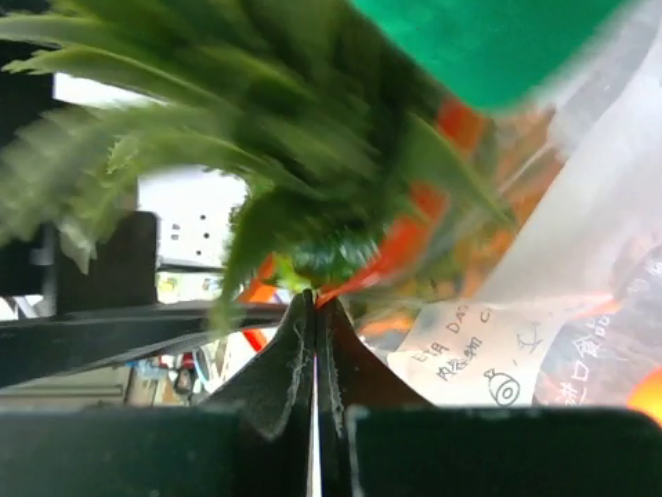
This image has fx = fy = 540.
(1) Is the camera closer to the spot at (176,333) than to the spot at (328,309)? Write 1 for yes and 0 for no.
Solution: 0
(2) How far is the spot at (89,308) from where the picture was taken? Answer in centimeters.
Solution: Somewhere near 20.0 cm.
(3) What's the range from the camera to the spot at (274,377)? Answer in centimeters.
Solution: About 8.9 cm from the camera.
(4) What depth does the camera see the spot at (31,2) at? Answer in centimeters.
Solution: Around 16.0 cm.
